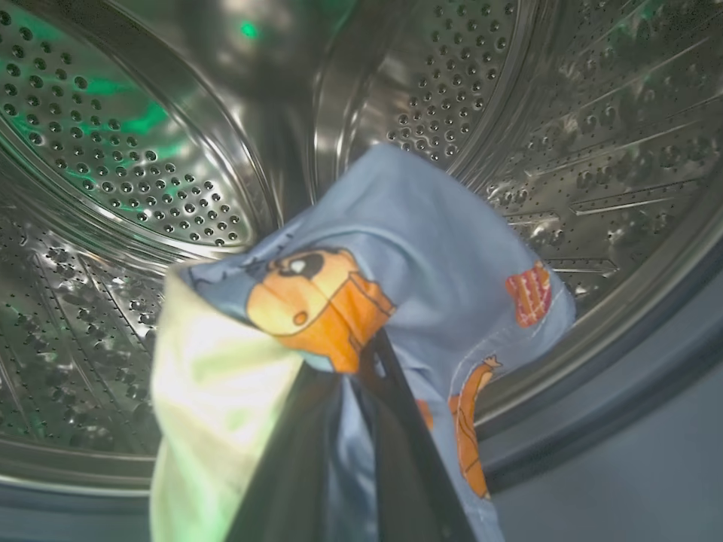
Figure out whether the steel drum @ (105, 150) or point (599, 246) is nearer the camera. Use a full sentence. Comparing point (599, 246) and the steel drum @ (105, 150), the smaller distance from the camera belongs to point (599, 246).
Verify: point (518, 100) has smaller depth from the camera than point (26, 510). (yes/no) No.
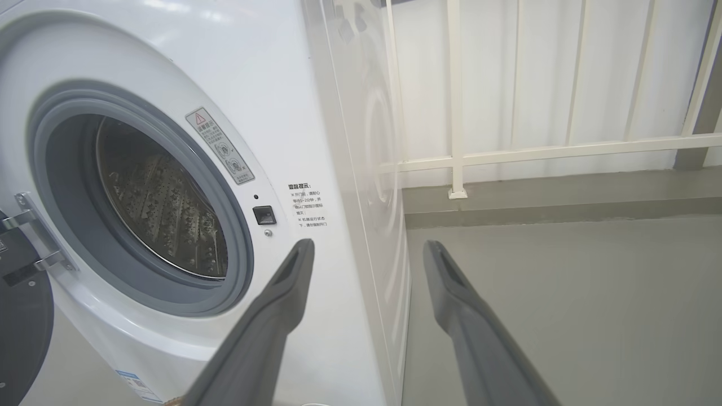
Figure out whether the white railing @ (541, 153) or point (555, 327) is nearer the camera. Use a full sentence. Comparing point (555, 327) and the white railing @ (541, 153), the smaller distance from the camera belongs to point (555, 327).
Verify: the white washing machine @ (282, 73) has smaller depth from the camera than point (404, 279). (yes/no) Yes.
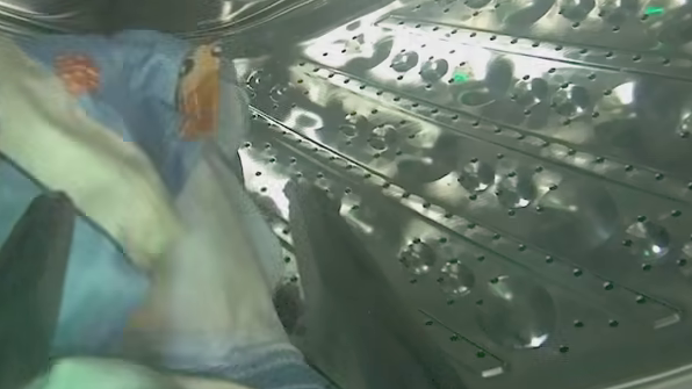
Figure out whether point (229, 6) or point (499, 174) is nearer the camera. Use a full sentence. Comparing point (499, 174) and point (229, 6), the smaller distance from the camera belongs to point (499, 174).
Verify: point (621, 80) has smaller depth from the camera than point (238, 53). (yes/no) Yes.
